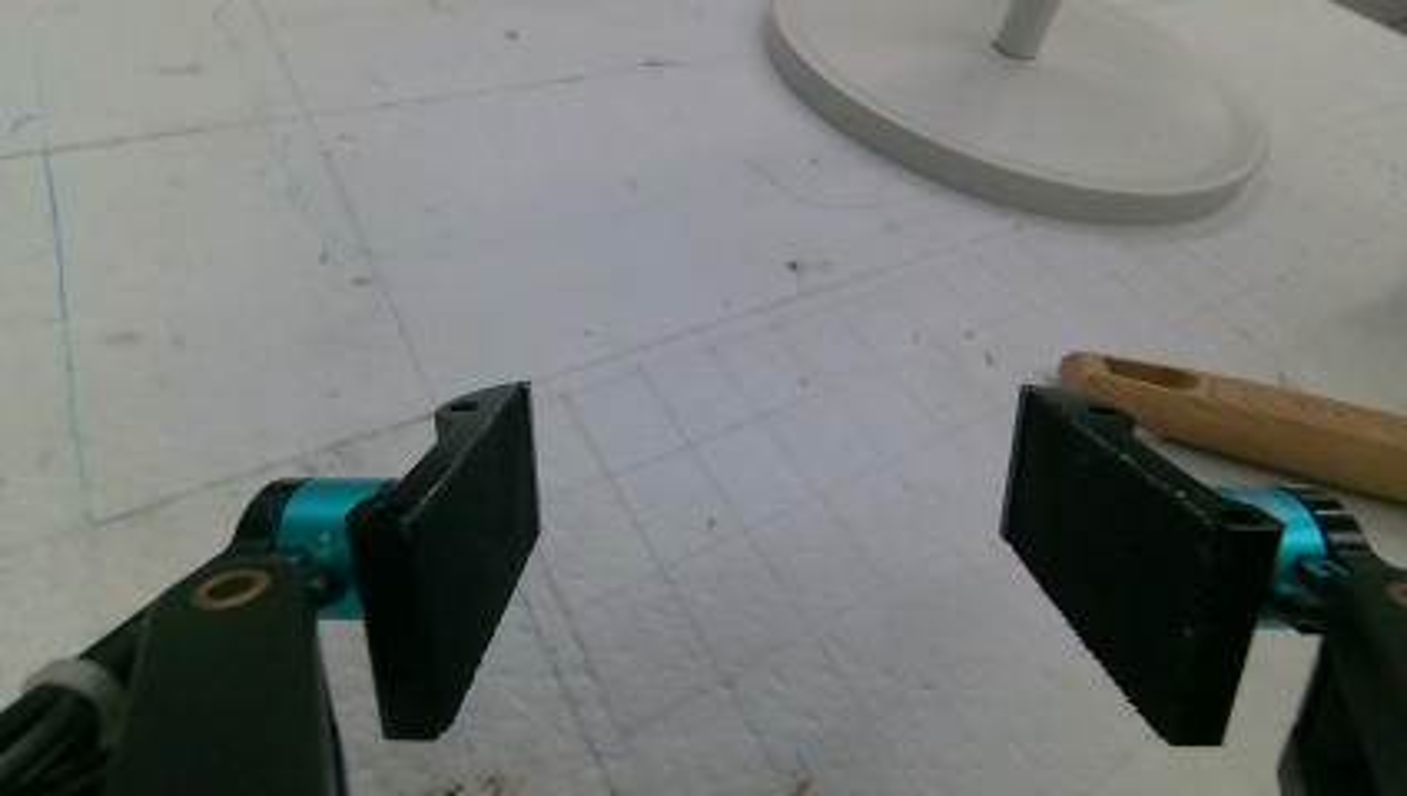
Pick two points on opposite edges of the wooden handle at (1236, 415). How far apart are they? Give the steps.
True size ≈ 1.8 cm
Edge pixels: (1228, 451), (1245, 383)
Size in the image = sqrt((1245 - 1228)^2 + (451 - 383)^2) = 70 px
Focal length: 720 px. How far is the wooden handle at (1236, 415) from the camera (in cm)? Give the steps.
Distance from the camera = focal length * true size / size in the image = 720 * 1.8 / 70 = 18.5 cm
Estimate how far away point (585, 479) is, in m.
0.154
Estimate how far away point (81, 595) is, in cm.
12.4
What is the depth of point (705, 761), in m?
0.122
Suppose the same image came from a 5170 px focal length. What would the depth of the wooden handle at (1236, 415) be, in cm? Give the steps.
Distance from the camera = focal length * true size / size in the image = 5170 * 1.8 / 70 = 132.9 cm
